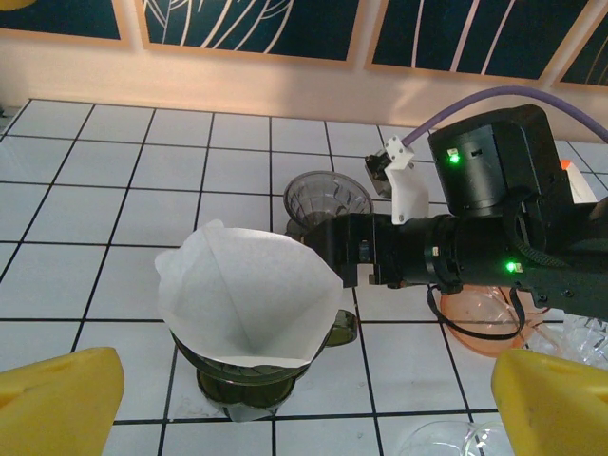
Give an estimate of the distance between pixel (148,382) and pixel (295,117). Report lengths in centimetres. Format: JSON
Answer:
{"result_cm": 49.6}
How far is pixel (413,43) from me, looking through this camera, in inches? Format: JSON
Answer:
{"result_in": 23.5}
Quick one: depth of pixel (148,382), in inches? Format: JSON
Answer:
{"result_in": 14.2}
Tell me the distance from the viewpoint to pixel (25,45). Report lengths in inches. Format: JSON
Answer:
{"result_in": 21.9}
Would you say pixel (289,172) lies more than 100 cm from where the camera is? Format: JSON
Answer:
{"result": false}
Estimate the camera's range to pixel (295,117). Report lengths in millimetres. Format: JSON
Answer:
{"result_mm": 682}
